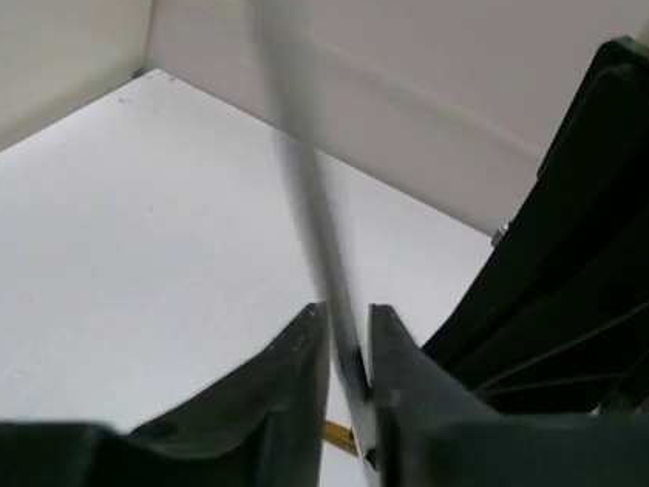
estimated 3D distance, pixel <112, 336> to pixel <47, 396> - 77 mm.
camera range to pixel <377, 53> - 783 mm.
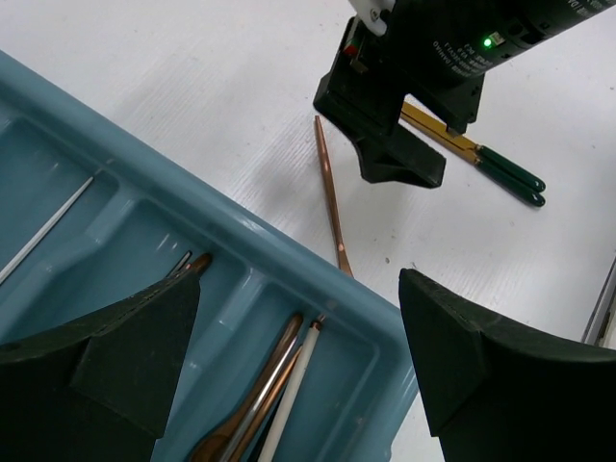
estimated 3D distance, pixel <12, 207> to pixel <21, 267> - 51 mm.
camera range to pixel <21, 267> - 313 mm.
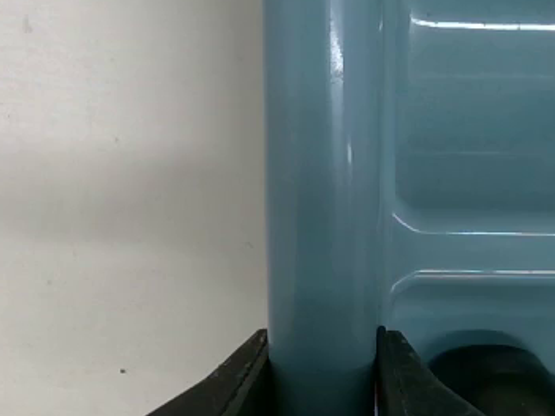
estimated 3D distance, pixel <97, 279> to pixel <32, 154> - 46 mm.
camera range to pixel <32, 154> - 219 mm.
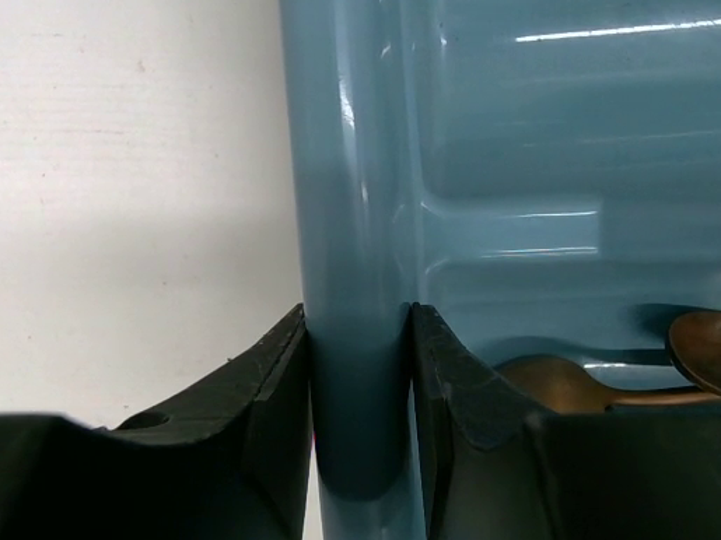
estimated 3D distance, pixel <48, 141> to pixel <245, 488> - 204 mm.
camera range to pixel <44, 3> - 212 mm.
